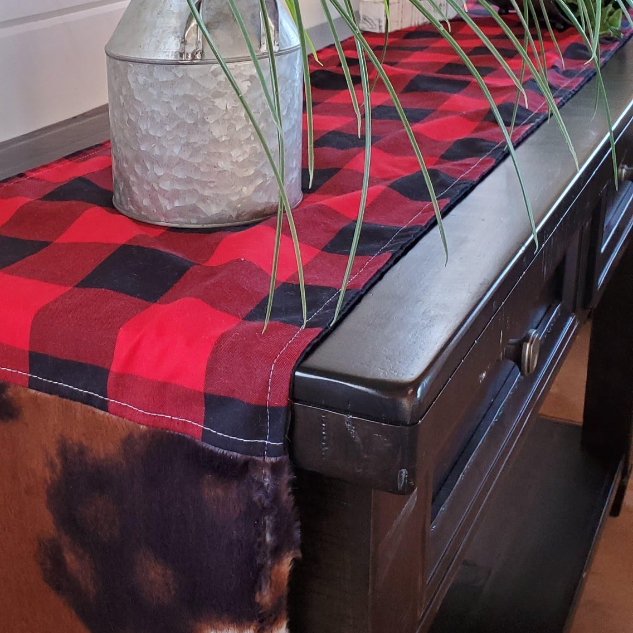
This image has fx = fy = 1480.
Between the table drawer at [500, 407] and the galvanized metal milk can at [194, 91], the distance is 34.0 centimetres.
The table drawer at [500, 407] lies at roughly 109.7 centimetres from the camera.
